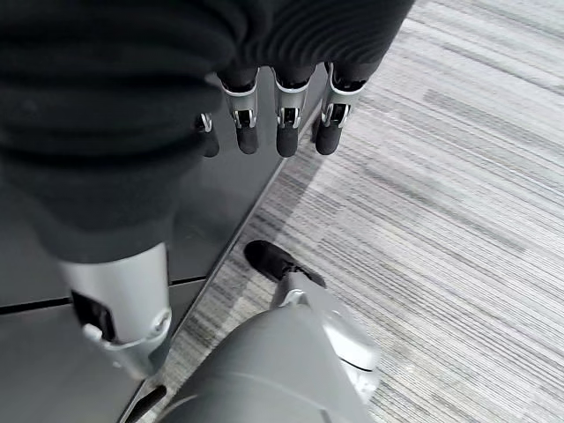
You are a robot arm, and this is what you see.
1. What's the camera's distance to point (x=552, y=187), in centimeters? Round it.
Maybe 53 centimetres.
2. Please report the distance between the lens and point (x=287, y=200). Measure in centimeters. Round it.
It's roughly 60 centimetres from the lens.
3. From the camera, how far is point (x=338, y=393), in centimeters? Round it.
Depth: 13 centimetres.
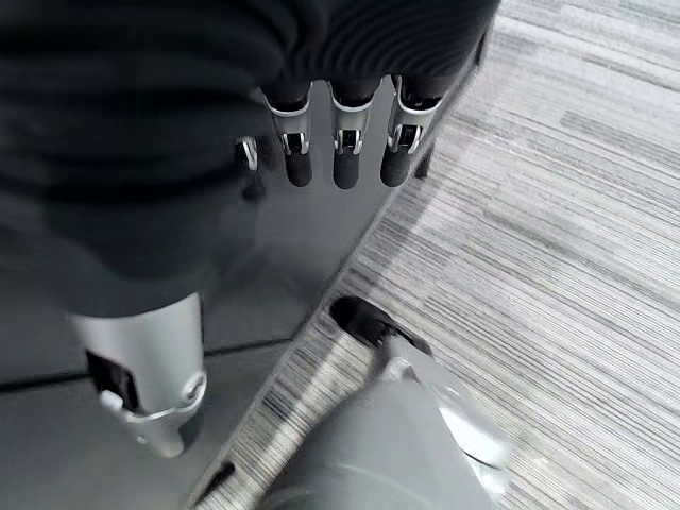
4. What's the camera's distance to point (x=218, y=157), in centimeters? Round it.
Maybe 6 centimetres.
5. Please report the distance between the lens and point (x=353, y=360). Measure in centimeters. Round it.
It's roughly 58 centimetres from the lens.
6. From the camera, how far is point (x=461, y=463), in centimeters? Round it.
Depth: 17 centimetres.
